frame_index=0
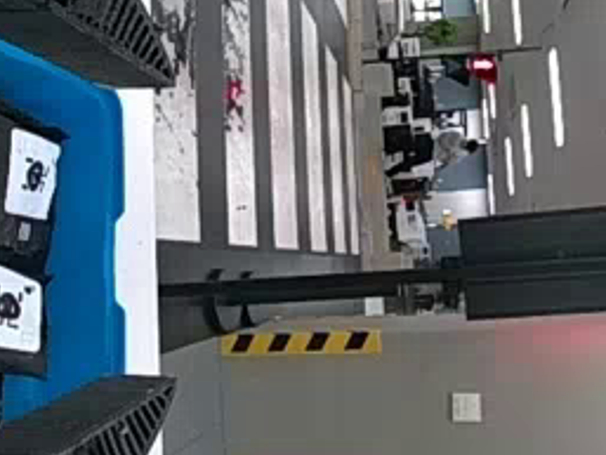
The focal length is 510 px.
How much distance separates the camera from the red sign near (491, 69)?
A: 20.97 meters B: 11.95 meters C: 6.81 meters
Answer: C
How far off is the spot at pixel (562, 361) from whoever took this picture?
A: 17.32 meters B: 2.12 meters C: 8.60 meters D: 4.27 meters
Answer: B
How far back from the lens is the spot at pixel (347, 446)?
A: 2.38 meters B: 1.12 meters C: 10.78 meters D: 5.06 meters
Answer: A
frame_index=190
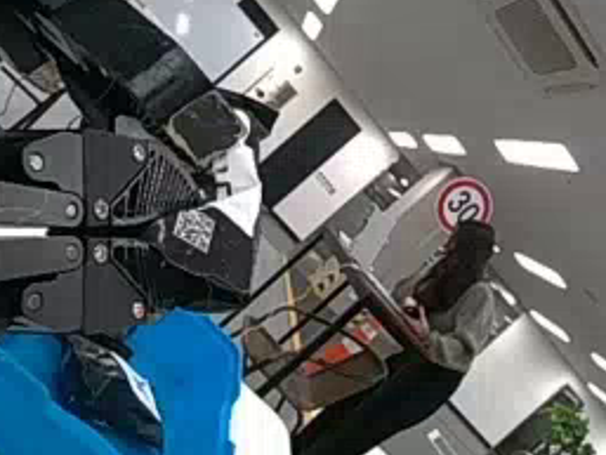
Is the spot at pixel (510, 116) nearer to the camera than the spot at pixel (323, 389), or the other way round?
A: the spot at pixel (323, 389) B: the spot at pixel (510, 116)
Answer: A
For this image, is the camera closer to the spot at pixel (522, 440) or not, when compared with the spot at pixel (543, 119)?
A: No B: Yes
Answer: A
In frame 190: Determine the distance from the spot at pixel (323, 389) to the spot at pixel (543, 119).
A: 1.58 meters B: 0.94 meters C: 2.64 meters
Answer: C
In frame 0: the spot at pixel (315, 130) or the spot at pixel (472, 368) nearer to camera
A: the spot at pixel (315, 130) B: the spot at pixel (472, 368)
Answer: B
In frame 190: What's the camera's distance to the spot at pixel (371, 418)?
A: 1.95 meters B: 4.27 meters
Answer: A
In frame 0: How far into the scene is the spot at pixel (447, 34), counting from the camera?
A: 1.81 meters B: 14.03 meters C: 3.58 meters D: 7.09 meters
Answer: D
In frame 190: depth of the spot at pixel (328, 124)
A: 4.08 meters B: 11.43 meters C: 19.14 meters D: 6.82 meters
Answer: D
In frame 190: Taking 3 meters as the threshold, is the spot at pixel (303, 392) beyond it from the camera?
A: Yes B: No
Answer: B
